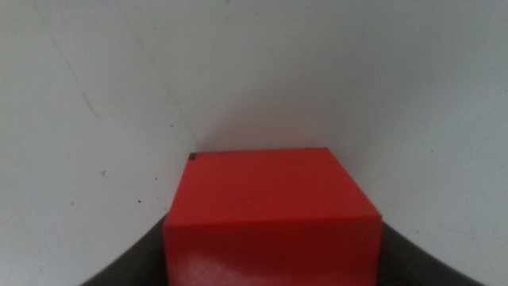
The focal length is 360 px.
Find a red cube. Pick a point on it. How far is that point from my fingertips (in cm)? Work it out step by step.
Where the fingertips would meet: at (269, 231), depth ≈ 11.9 cm
Red cube: at (272, 225), depth ≈ 8.9 cm
Forward = object depth - fingertip depth = 8.9 - 11.9 = -3.0 cm
Right of the fingertips ≈ 0.0 cm
Down from the fingertips ≈ -0.9 cm
Total distance = √(forward² + right² + down²) = √((-3.0)² + 0.0² + (-0.9)²) = 3.1 cm
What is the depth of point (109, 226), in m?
0.139
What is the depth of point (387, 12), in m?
0.125
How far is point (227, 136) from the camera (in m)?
0.132
